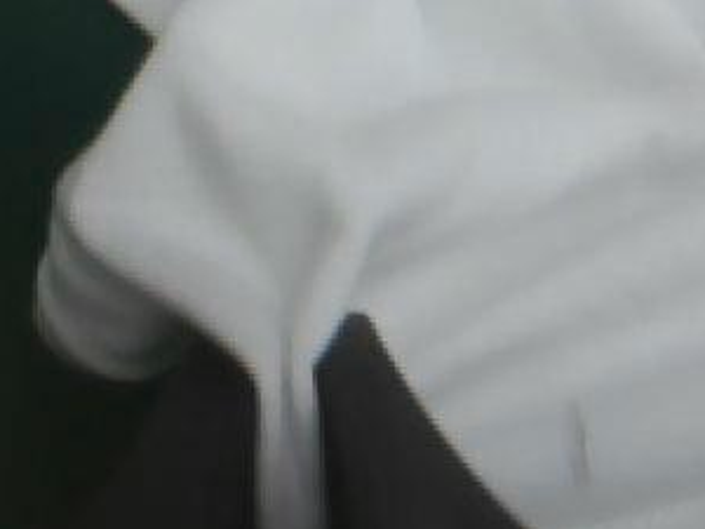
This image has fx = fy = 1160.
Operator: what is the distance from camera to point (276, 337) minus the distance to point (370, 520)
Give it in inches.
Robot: 1.4
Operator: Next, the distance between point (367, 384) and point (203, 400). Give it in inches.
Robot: 0.6
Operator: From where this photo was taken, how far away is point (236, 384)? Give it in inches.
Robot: 4.0
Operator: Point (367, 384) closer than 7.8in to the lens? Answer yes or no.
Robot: yes
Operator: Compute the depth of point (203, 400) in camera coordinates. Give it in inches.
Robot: 3.9
